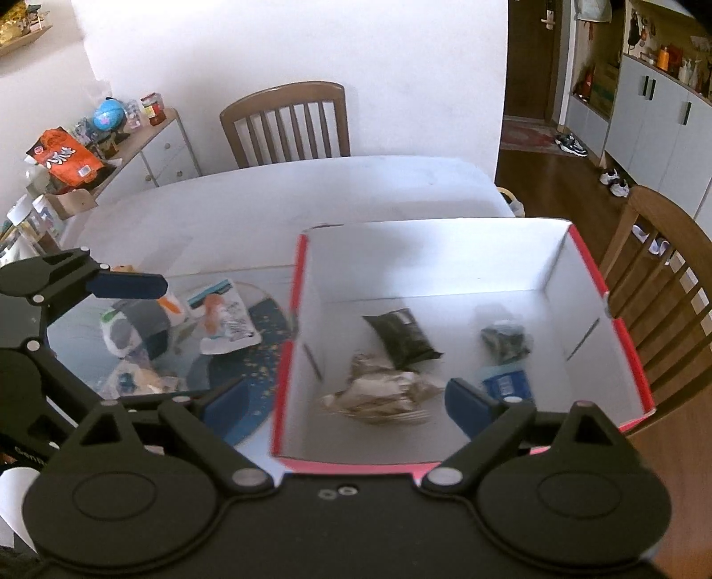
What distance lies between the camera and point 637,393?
0.204 m

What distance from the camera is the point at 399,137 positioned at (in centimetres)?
112.3

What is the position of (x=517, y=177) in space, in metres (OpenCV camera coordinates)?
(0.898, -0.752, 1.594)

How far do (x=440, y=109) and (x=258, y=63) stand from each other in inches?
26.08

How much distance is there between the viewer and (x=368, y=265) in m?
0.339

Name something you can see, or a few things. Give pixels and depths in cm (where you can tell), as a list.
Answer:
- dark block [151, 328]: 34.2 cm
- glass-topped mat [263, 356]

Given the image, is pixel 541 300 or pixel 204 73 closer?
pixel 541 300

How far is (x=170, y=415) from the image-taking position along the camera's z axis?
75 mm

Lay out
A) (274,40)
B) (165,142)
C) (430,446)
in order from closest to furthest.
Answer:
(430,446), (274,40), (165,142)

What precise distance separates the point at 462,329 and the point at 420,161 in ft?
1.382

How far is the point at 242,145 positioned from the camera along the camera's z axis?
104.3cm

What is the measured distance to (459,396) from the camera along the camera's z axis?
0.110 meters

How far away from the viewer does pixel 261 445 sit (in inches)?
11.41

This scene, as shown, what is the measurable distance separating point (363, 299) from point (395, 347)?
0.079m

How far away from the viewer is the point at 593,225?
1.359 metres

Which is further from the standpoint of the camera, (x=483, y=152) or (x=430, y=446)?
(x=483, y=152)

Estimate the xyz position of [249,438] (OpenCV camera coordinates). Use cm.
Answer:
(-10.2, 12.1, 29.3)

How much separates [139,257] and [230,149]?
0.746 meters
